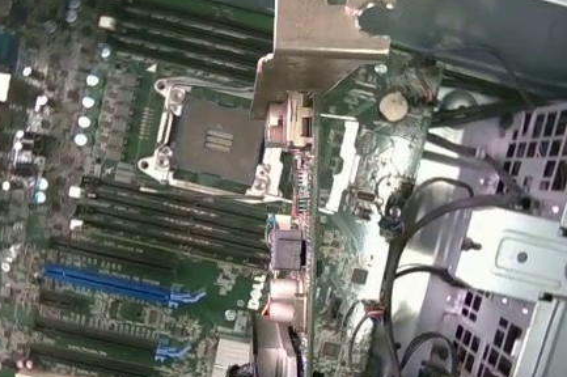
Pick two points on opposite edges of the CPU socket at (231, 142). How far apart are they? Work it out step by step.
Actual size ≈ 8.5 cm
Edges: (159, 127), (279, 153)
Size in the image = sqrt((279 - 159)^2 + (153 - 127)^2) = 123 px
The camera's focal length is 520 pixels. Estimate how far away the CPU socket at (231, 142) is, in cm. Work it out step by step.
Distance = focal length * actual size / size in the image = 520 * 8.5 / 123 = 35.9 cm
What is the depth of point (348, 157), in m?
0.316
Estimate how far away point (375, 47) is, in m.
0.110
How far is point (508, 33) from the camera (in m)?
0.277
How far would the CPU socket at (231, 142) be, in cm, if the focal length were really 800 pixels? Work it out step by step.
Distance = focal length * actual size / size in the image = 800 * 8.5 / 123 = 55.3 cm
